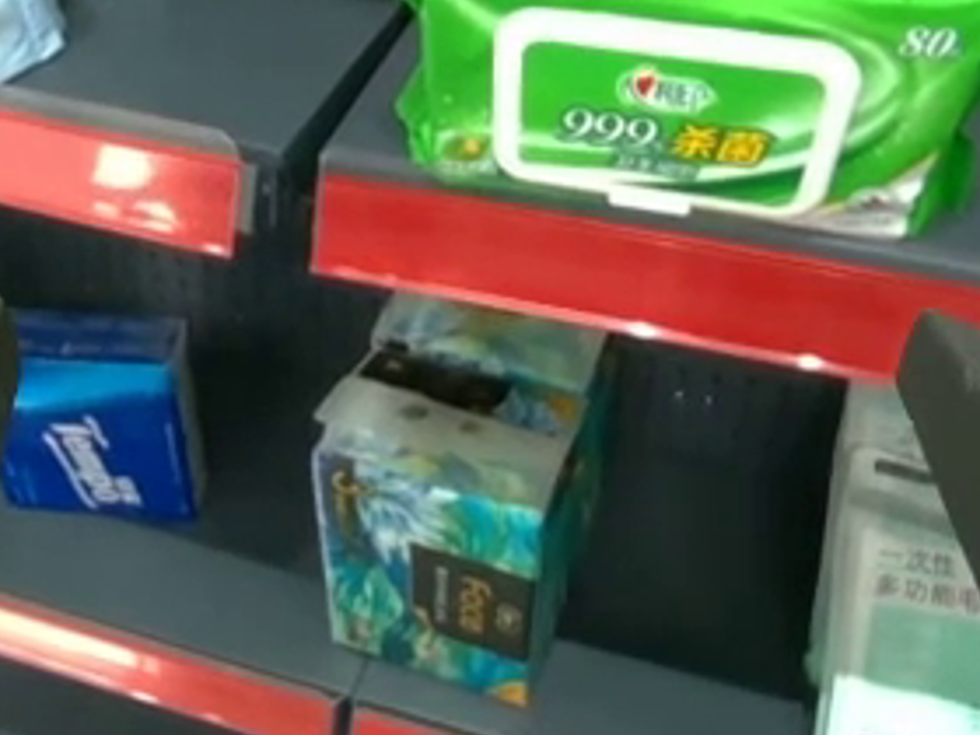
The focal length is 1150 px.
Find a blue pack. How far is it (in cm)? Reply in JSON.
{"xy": [106, 446], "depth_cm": 85.8}
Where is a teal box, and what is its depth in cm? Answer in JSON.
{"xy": [456, 460], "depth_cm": 65.4}
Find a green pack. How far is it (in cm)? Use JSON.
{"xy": [719, 50], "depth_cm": 37.6}
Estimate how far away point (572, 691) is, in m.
0.770
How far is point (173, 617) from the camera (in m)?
0.835
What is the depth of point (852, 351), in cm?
42.8
